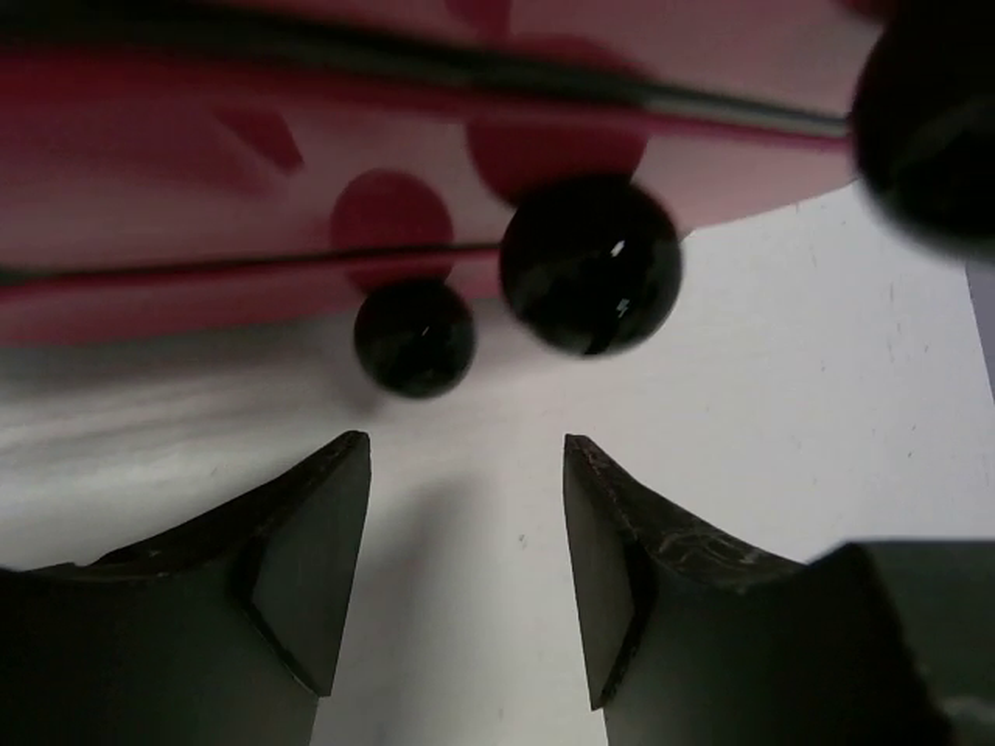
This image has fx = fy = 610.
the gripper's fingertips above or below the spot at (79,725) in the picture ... Above.
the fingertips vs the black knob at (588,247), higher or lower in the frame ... Lower.
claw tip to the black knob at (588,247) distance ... 6.8 centimeters.
